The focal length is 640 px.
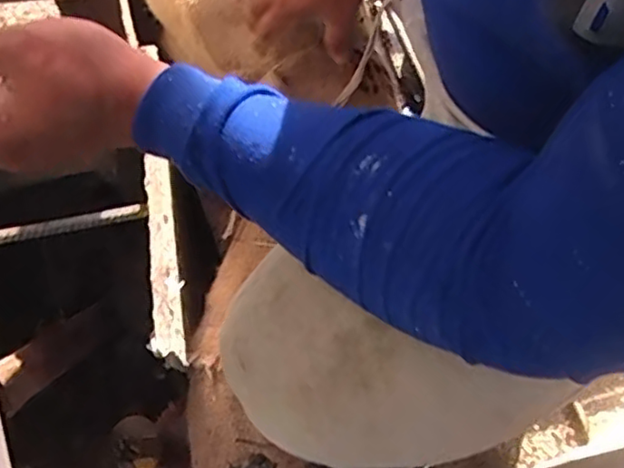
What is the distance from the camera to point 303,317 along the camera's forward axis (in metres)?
0.399

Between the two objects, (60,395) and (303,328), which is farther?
(60,395)

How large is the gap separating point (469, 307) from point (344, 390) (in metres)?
0.126

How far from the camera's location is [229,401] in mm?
630

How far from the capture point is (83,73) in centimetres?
33.2

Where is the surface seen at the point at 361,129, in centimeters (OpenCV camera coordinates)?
(2.6, -5.6, 34.2)

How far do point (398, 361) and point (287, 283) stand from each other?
85 millimetres

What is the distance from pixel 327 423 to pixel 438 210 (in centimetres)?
16.4

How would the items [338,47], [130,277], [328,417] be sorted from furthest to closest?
[130,277], [338,47], [328,417]

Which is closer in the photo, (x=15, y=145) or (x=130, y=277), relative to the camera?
(x=15, y=145)

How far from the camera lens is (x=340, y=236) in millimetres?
332

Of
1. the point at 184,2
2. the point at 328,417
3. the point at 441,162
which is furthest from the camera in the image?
the point at 184,2

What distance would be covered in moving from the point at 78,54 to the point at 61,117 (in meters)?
0.034

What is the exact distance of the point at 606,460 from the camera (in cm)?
65.1

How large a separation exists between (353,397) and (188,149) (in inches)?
7.03

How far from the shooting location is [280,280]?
419 mm

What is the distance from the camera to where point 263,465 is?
0.607 metres

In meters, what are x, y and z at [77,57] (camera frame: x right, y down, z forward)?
(-0.121, -0.091, 0.330)

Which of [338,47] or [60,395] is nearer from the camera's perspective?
[338,47]

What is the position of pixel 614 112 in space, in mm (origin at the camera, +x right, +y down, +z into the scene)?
(98, -40, 211)

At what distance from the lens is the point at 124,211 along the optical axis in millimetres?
606

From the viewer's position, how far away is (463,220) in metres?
0.302

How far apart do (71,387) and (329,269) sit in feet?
1.936
